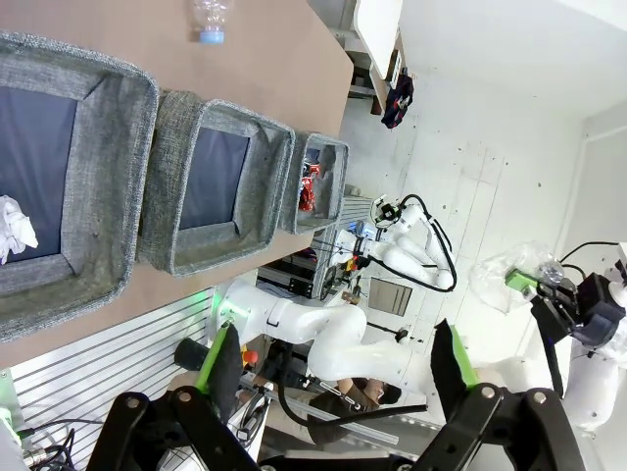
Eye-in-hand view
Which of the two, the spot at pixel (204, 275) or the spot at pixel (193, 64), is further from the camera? the spot at pixel (204, 275)
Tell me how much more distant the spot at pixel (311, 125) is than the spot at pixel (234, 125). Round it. 31 cm
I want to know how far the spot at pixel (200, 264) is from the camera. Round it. 47 cm
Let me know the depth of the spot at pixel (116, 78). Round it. 29 cm
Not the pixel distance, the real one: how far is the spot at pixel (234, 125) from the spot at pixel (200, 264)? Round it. 23 cm
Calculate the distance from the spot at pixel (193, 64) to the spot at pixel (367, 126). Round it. 382 cm
